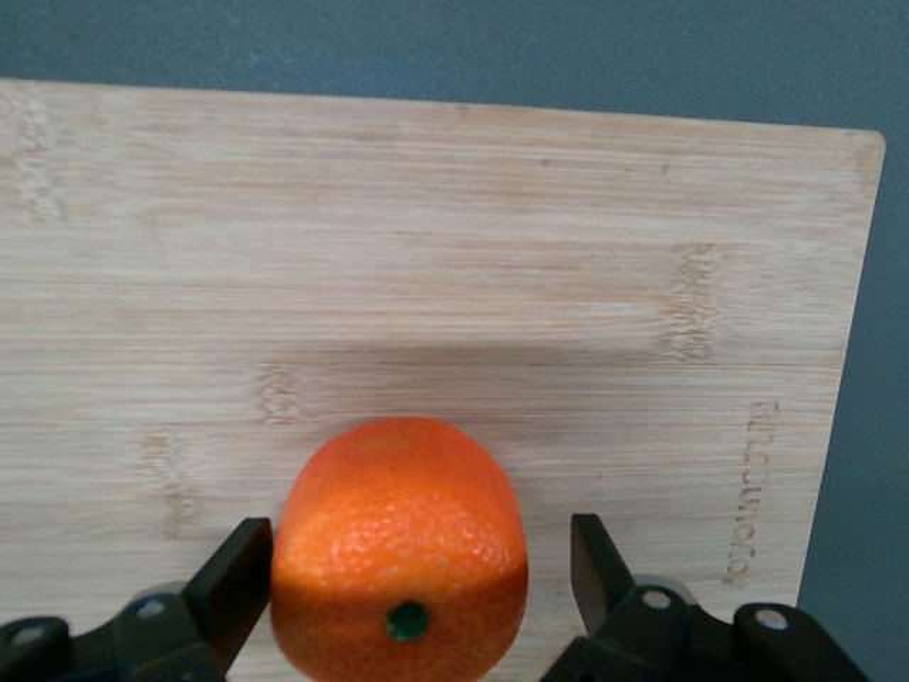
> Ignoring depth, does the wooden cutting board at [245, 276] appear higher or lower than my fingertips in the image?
In the image, the wooden cutting board at [245, 276] appears higher than the fingertips.
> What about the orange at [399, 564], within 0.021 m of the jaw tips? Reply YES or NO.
NO
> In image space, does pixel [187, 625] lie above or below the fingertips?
Pixel [187, 625] appears below the fingertips in the frame.
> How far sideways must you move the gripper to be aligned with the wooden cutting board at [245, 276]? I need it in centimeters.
4.9 cm to the left to line up with the wooden cutting board at [245, 276].
